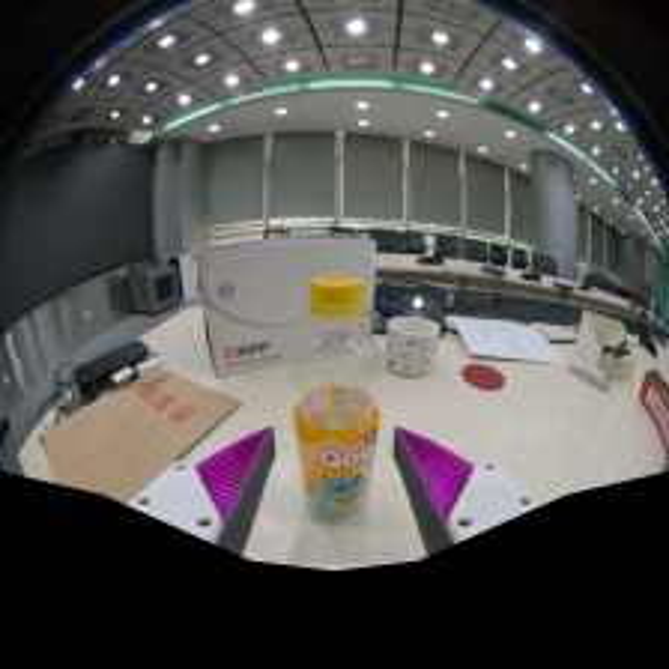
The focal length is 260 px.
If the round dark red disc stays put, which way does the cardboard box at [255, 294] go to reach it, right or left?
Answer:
right
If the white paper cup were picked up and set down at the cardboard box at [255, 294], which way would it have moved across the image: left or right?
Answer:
left
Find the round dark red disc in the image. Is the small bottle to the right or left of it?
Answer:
left
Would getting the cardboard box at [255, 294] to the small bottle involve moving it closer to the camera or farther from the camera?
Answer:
closer
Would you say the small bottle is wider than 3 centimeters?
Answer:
Yes.
